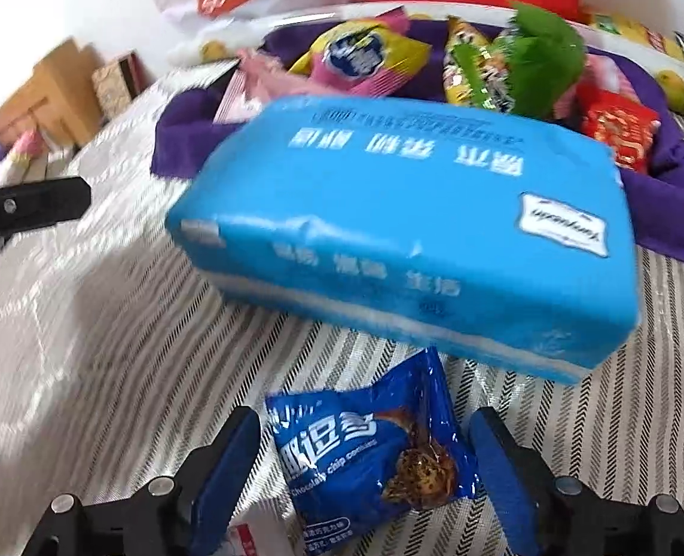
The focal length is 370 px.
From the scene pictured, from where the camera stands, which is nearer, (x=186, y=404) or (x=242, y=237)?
(x=242, y=237)

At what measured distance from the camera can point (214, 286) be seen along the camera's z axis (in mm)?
157

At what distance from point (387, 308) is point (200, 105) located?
0.23 meters

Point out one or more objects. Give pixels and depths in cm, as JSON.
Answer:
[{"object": "blue chocolate chip cookie packet", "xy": [370, 465], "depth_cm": 9.9}, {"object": "blue tissue pack", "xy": [412, 225], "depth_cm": 9.5}]

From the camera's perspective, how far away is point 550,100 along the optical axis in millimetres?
152

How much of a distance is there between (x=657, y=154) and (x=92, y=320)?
13.39 inches

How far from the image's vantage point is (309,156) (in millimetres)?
119

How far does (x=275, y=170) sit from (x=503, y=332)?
0.09 meters

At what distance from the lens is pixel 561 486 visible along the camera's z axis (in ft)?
0.21

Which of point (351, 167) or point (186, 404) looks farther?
point (186, 404)

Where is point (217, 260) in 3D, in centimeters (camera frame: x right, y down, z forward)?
(-4.6, -0.7, 13.2)

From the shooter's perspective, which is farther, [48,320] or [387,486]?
[48,320]

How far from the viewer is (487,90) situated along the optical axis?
170mm

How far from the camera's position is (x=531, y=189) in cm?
9.4

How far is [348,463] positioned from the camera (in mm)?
100

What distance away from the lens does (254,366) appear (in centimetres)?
14.4

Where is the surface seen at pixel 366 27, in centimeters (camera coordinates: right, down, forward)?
(1.2, -16.2, 19.7)

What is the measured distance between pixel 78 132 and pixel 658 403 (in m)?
1.11
